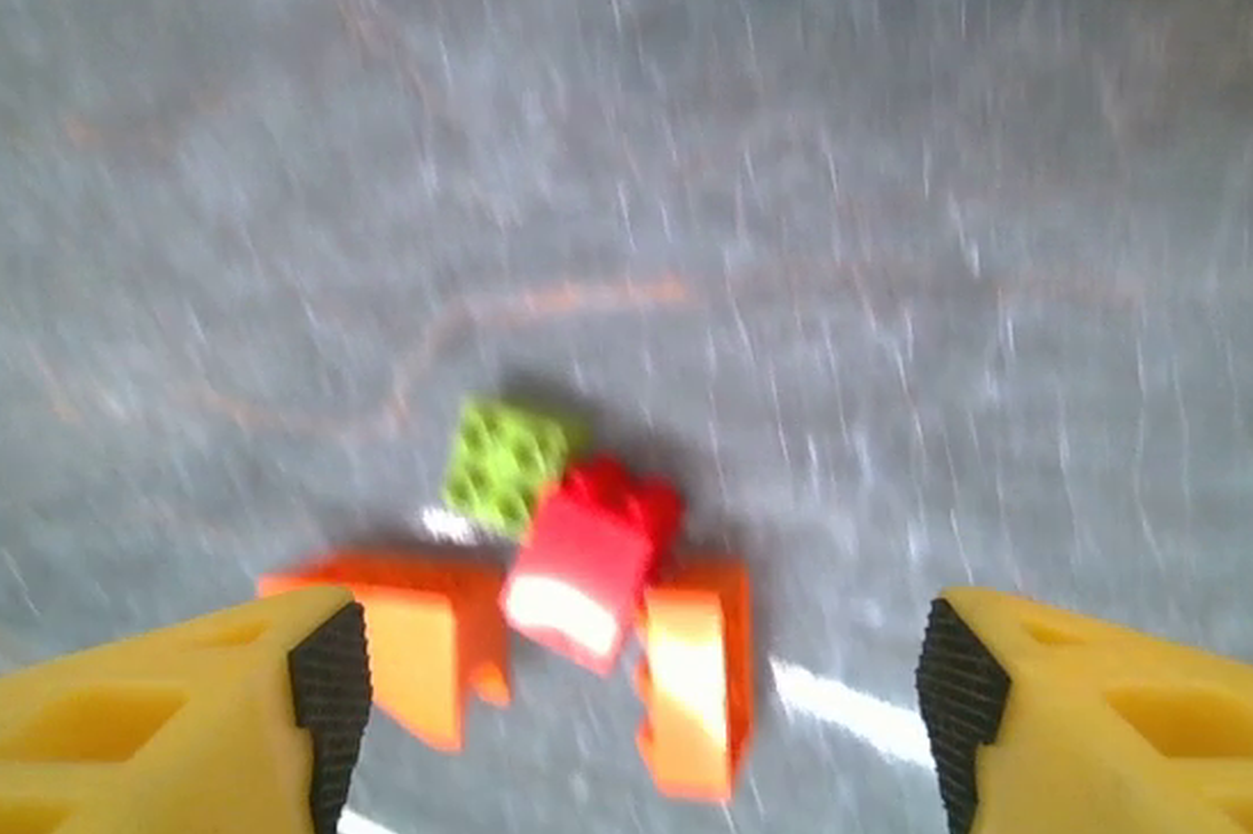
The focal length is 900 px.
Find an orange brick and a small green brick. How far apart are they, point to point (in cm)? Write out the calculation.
Orange brick: pixel (434, 619), depth: about 23.9 cm
Small green brick: pixel (516, 447), depth: about 24.3 cm
Offset in the image plane: about 5.0 cm
Depth offset = 24.3 - 23.9 = 0.4 cm
Total distance = sqrt(offset in the image plane^2 + depth offset^2) = sqrt(5.0^2 + 0.4^2) = 5.0 cm
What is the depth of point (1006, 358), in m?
0.223
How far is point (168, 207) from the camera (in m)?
0.308
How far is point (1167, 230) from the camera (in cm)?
21.2
